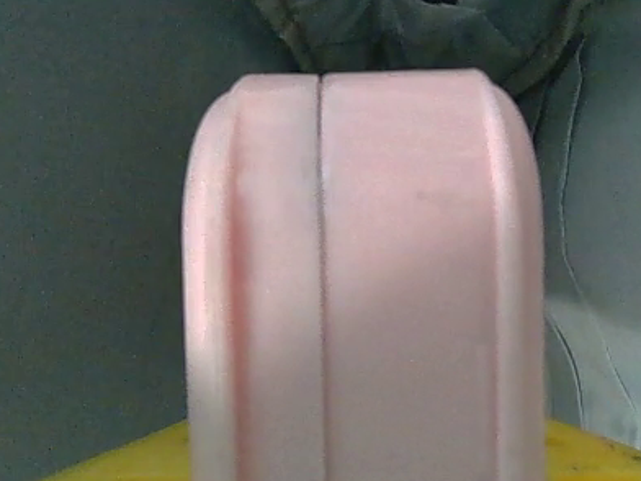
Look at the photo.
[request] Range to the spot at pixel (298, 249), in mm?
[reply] It's roughly 56 mm from the lens.
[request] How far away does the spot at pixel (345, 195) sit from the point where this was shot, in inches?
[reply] The depth is 2.2 in.
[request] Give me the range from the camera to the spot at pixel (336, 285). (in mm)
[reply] 56 mm, roughly.
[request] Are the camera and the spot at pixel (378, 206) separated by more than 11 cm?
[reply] No.
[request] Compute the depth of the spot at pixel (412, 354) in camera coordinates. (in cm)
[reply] Maybe 5.6 cm.
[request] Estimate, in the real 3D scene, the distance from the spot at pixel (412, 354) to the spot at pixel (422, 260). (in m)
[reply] I'd say 0.008 m.
